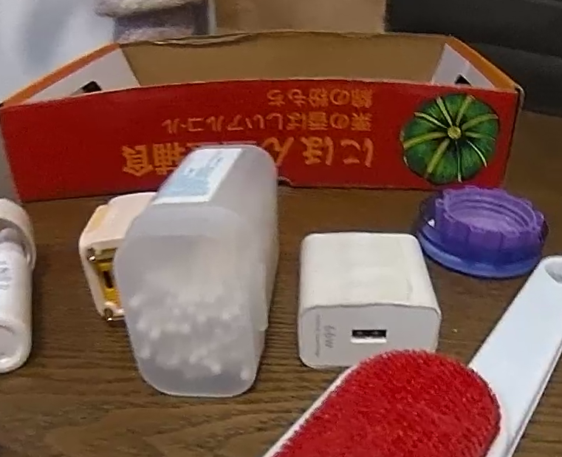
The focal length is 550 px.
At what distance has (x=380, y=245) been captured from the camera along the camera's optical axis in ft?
0.710

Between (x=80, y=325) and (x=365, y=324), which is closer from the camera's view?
(x=365, y=324)

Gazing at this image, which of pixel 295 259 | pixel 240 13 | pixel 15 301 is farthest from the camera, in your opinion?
pixel 240 13

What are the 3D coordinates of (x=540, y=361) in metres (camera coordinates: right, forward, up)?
(0.087, 0.165, -0.042)

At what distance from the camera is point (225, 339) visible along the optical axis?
17.4 centimetres

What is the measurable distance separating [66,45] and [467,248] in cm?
70.7

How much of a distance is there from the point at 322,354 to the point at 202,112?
18.0 centimetres

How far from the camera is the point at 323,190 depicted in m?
0.336

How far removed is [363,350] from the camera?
0.193m

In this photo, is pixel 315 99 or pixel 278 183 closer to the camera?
pixel 315 99

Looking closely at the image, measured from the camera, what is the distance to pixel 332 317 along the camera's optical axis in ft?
0.616

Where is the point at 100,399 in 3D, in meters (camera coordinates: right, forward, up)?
(-0.069, 0.189, -0.060)

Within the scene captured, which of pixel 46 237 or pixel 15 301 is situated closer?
pixel 15 301

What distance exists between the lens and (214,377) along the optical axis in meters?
0.181

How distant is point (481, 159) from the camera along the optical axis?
319mm

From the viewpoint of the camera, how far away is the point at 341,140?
0.321m

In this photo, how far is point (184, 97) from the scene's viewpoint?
313 mm

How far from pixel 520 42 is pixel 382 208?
1.050ft

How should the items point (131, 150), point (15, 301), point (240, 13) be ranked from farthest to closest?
point (240, 13) → point (131, 150) → point (15, 301)

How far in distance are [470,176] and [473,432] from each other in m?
0.223

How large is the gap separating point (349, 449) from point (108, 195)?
270 mm

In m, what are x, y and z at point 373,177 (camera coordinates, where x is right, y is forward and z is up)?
(0.055, 0.333, 0.032)

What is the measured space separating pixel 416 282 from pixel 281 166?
159 mm
